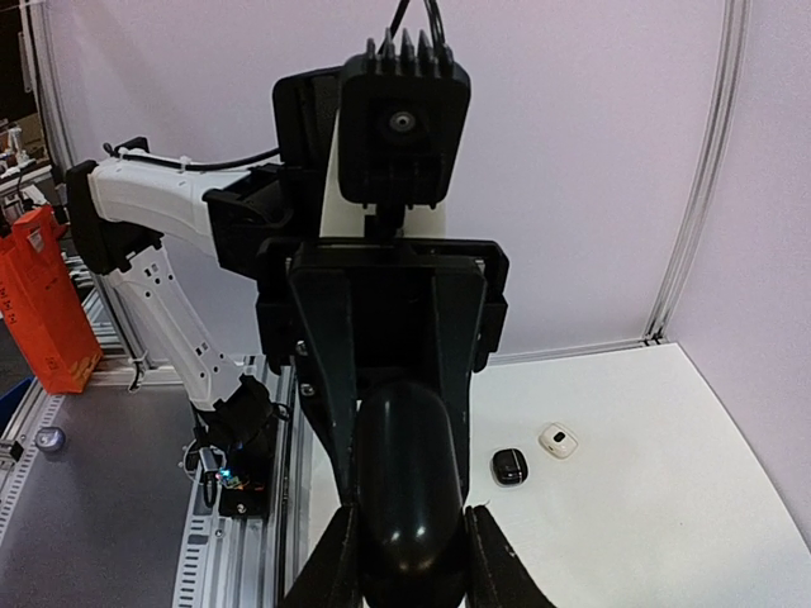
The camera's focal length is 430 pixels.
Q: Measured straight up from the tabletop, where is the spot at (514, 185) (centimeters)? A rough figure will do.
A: 29 centimetres
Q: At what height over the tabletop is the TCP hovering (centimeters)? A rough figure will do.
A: 42 centimetres
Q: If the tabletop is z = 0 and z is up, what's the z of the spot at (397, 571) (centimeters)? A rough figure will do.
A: 43 centimetres
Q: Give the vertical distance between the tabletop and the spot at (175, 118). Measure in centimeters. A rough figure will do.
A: 43 centimetres
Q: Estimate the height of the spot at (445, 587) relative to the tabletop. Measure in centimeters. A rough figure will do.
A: 43 centimetres
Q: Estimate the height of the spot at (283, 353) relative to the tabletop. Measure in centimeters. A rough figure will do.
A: 39 centimetres
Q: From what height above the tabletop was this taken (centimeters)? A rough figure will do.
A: 52 centimetres
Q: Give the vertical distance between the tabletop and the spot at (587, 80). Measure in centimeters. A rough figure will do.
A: 46 centimetres
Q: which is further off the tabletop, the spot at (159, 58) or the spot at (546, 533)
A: the spot at (159, 58)
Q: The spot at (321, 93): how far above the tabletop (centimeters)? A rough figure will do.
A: 48 centimetres
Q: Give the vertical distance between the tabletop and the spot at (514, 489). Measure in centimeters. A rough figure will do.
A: 0 centimetres
